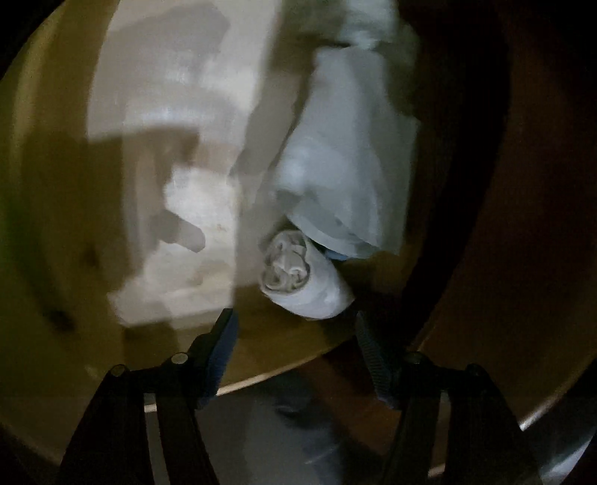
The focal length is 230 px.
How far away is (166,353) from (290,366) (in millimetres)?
112

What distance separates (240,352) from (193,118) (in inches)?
7.24

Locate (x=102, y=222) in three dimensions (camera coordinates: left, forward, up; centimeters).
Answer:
(11.1, 9.5, 1.7)

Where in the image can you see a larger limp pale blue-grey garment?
(347, 160)

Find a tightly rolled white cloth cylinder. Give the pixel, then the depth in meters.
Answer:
(303, 279), 0.151 meters

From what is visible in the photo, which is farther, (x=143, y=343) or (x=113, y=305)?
(x=143, y=343)

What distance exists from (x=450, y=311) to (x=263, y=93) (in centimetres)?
17.4

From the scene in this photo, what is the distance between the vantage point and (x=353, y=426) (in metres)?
0.17

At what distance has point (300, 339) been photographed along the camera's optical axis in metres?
0.22

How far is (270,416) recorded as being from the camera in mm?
238

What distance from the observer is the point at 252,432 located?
0.701 feet

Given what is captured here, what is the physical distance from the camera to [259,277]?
18.5cm

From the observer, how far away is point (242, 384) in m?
0.16

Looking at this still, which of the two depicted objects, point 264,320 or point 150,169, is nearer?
point 150,169

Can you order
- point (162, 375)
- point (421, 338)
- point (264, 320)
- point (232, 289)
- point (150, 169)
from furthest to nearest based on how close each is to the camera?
point (264, 320) > point (232, 289) > point (421, 338) > point (150, 169) > point (162, 375)

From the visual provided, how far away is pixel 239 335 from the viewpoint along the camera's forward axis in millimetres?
204

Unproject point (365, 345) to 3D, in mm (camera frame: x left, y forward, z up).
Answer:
(-31, 97, -43)

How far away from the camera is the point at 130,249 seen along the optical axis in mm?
113
